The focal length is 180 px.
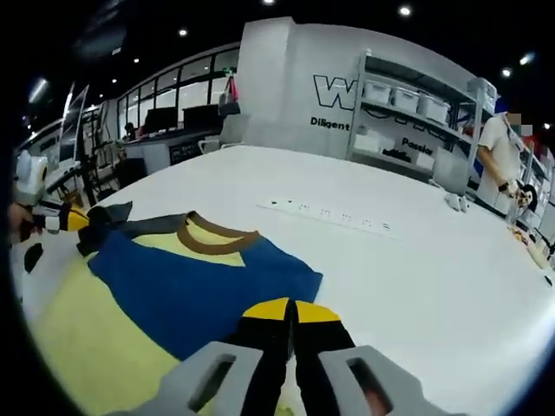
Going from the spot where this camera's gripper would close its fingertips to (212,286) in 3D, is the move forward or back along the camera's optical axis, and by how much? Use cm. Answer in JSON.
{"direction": "forward", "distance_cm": 4.7}

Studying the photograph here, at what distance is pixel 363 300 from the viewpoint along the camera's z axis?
0.18 meters

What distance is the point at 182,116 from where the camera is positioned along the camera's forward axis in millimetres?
3065

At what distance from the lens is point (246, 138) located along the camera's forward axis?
6.210ft

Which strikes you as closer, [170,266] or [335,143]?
[170,266]

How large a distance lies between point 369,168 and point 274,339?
2.761 ft

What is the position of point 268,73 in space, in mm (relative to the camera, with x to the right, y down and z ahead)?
(-257, -1863, 1828)

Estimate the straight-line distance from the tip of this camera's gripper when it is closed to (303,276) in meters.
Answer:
0.07

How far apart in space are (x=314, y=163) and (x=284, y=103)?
1940 millimetres

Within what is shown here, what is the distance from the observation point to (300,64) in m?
1.84

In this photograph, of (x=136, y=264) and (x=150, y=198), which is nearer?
(x=136, y=264)

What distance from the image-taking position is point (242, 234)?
25.9cm

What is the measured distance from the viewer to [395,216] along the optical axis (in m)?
0.37

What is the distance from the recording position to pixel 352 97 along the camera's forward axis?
1.92m

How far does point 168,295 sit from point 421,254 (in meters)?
0.37

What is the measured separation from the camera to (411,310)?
0.16 metres

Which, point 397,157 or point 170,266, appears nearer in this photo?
point 170,266

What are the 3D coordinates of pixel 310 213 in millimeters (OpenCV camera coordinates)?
(42, -6, 339)

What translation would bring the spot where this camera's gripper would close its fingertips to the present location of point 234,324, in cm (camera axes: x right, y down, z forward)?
(-6.0, 4.3, 1.3)

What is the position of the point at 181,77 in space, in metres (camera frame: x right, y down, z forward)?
(-2.342, -3.064, 2.621)

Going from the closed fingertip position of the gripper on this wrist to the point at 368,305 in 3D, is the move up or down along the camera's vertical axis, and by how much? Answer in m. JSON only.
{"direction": "down", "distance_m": 0.043}

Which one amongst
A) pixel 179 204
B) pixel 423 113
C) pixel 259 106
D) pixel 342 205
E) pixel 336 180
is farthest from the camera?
pixel 259 106

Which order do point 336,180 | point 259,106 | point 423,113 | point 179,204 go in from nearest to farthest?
point 179,204, point 336,180, point 423,113, point 259,106

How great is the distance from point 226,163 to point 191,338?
589 mm

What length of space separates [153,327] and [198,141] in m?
2.30

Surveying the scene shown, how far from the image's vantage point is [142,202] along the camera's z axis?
12.75 inches

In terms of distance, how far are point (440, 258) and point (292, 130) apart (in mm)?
931
